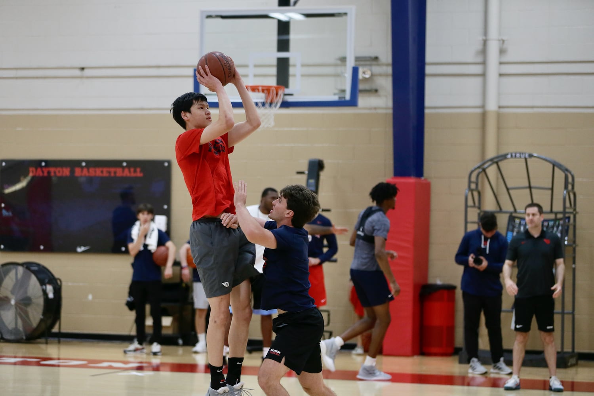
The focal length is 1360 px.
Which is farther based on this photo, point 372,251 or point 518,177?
point 518,177

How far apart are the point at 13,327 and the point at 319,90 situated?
5.63m

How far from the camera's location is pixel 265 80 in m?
14.2

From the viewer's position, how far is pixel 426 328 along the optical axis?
54.3ft

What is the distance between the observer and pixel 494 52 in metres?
16.8

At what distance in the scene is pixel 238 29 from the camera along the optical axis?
47.1ft

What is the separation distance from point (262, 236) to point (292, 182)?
33.6 feet

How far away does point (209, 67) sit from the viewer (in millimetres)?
8062

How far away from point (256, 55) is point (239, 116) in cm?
386

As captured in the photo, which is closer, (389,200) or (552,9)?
(389,200)

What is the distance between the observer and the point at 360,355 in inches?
651

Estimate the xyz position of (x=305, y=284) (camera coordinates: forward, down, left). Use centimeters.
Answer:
(791, 50, -5)

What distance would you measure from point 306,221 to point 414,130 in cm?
849

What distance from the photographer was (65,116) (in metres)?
18.7

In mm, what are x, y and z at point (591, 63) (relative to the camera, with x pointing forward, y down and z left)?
(16750, -1649, -3623)

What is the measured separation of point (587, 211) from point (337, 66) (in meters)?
4.12

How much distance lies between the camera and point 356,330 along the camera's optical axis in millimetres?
13508

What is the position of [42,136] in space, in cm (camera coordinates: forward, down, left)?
(1873, -84, 351)

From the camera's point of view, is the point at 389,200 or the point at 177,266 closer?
the point at 389,200

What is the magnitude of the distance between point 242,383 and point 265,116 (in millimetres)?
7709

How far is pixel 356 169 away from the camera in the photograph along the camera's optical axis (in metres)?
17.4
